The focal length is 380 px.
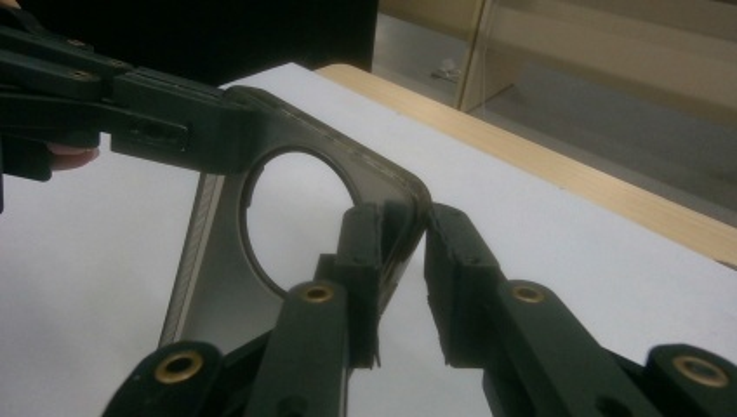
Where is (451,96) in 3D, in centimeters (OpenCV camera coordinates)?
(43.5, -59.2, 198.6)

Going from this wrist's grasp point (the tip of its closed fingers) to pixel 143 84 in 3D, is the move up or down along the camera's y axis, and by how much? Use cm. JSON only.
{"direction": "up", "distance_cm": 4.3}

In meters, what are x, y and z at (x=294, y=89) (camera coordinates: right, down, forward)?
(-0.095, -0.153, 0.484)

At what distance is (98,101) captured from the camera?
0.347 ft

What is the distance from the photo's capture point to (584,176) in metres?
0.41

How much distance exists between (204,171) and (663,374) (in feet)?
0.41

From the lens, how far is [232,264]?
0.14m

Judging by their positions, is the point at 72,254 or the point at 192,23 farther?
the point at 192,23

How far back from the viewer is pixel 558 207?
338 mm

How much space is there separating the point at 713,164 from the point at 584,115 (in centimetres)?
57.2

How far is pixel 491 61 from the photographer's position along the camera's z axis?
174.2cm

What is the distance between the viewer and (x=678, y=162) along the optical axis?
5.469 feet

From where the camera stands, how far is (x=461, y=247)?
0.08 metres

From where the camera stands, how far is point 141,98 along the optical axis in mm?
110

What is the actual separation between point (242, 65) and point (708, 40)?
4.800ft

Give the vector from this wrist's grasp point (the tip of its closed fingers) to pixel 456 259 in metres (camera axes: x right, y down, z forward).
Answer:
(0.008, 0.003, -0.038)

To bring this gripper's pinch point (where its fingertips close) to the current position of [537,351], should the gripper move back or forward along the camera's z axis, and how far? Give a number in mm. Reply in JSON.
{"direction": "back", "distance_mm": 60}

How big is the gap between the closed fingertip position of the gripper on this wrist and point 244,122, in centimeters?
6.2

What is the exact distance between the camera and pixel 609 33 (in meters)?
1.32

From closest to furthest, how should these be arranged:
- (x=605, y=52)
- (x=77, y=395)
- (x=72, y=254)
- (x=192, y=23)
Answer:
(x=77, y=395) → (x=72, y=254) → (x=192, y=23) → (x=605, y=52)

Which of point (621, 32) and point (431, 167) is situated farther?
point (621, 32)

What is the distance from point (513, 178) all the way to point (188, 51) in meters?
1.02

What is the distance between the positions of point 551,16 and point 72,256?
1623mm

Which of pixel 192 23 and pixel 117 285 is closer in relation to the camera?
pixel 117 285

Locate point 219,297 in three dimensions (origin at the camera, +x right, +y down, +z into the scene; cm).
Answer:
(-5.8, 3.5, 14.7)

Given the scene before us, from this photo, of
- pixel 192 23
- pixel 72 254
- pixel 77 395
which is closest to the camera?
pixel 77 395

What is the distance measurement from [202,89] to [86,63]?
0.04 m
